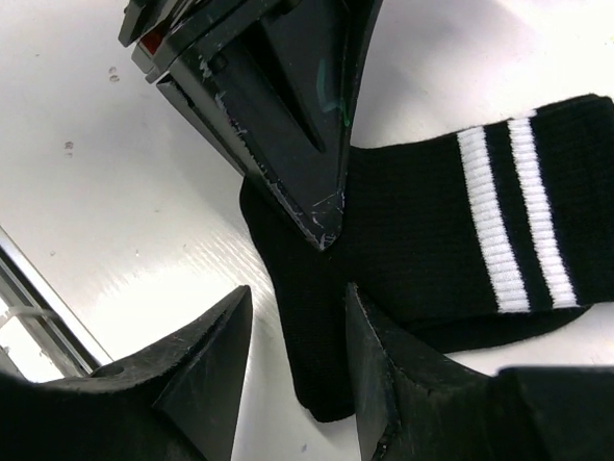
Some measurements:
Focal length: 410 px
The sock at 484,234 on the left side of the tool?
No.

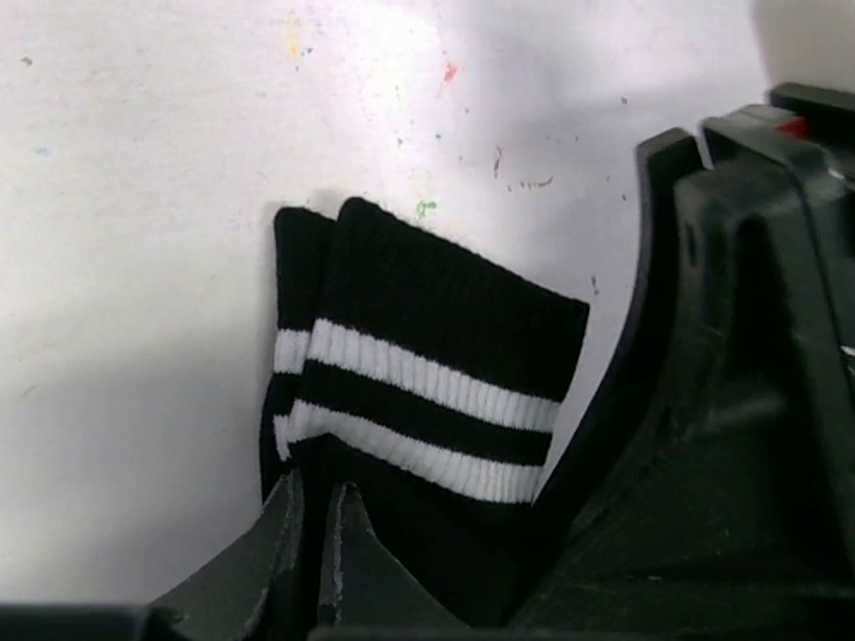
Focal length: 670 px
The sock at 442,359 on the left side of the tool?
No.

